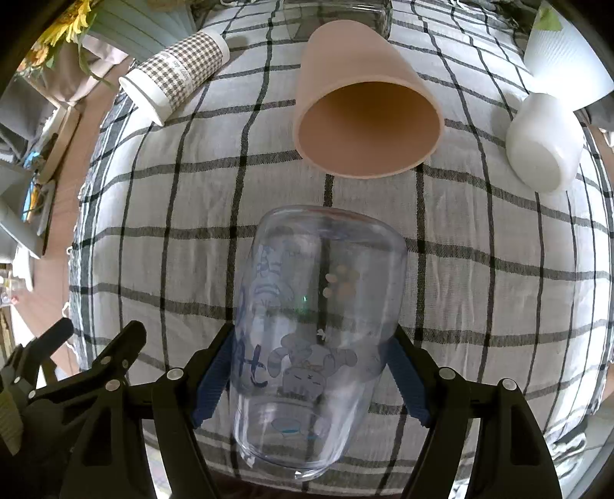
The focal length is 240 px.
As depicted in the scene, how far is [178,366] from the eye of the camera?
0.489 feet

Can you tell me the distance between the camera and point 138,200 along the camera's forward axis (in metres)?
0.16

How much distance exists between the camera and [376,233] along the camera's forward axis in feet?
0.30

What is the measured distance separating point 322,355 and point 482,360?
12.5 centimetres

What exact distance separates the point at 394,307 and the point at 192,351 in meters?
0.14

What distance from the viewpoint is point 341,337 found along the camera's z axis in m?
0.09

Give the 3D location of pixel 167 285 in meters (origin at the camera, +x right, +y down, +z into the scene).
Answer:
(-0.107, 0.016, 0.154)

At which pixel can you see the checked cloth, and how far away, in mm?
(480,307), 125 mm

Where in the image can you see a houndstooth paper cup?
(175,73)

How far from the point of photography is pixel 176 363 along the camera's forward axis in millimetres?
150

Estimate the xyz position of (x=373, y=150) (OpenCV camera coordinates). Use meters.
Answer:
(0.039, -0.069, 0.130)

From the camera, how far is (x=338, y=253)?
89mm

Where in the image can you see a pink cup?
[365, 103]

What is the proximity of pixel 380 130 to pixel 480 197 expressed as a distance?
0.08 m

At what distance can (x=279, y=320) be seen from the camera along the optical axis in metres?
0.09

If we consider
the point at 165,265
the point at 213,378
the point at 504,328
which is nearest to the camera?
the point at 213,378

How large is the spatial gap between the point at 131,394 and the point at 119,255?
0.513ft

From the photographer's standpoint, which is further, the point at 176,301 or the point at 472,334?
the point at 176,301

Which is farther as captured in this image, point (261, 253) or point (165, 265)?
point (165, 265)

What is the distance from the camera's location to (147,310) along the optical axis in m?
0.16

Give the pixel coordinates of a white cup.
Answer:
(540, 141)
